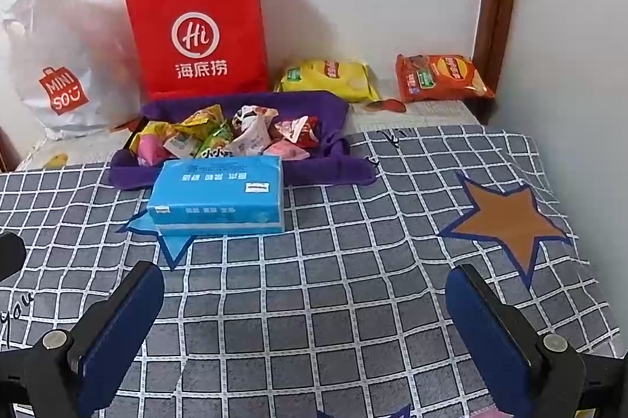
Suppose the lens faces north horizontally: is the white bag at (71, 58) more to the east or west of the image centre?
West
Suppose a camera move to centre the white bag at (71, 58) is too small. Which side of centre will the white bag at (71, 58) still be on, right or left?
Left
If you swept your gaze across the photo from one side edge to the other, which edge, right or left, should you start from to reach the red crisp bag at (425, 76) as late as possible?
Left
